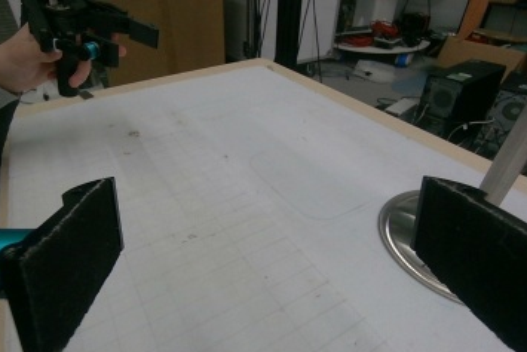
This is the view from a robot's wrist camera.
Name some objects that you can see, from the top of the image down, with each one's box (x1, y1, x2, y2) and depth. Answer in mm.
cardboard box: [108, 0, 224, 86], 2078 mm
cardboard box: [436, 37, 527, 77], 2308 mm
round metal stand: [379, 190, 462, 303], 320 mm

